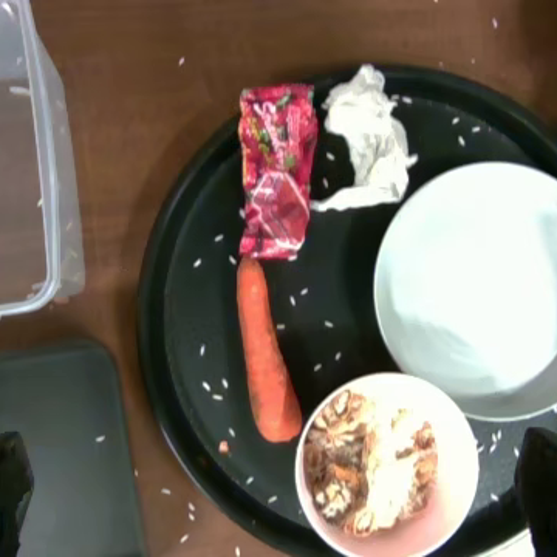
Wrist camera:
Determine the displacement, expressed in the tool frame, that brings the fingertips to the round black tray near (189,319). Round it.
6 centimeters to the left / 11 centimeters down / 24 centimeters forward
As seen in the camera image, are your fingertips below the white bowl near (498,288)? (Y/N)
Y
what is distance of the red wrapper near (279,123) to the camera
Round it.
36 centimeters
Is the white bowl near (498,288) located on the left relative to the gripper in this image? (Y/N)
N
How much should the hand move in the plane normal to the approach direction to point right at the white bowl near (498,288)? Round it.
17 centimeters to the right / 10 centimeters down
